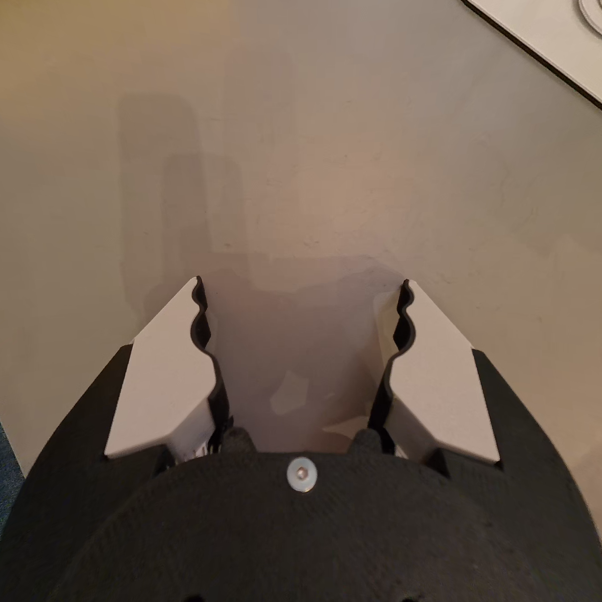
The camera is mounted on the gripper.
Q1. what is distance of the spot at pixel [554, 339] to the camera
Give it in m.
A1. 0.141

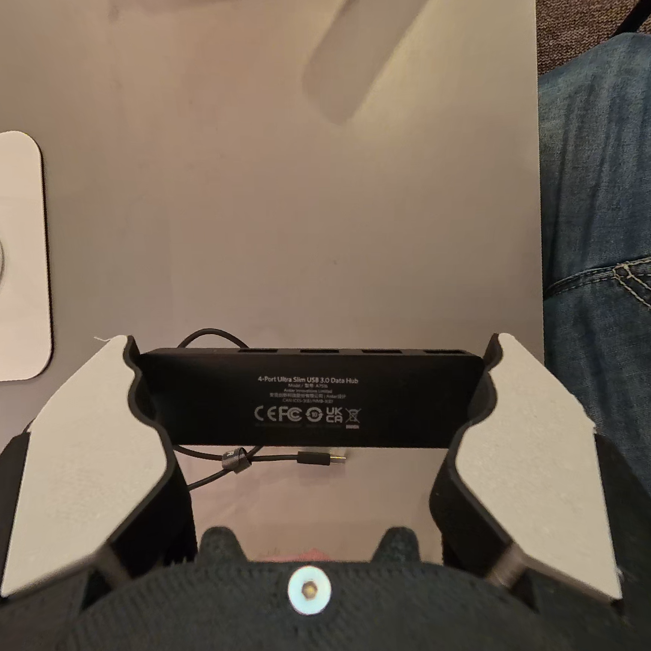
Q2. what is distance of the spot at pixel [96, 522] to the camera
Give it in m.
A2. 0.057

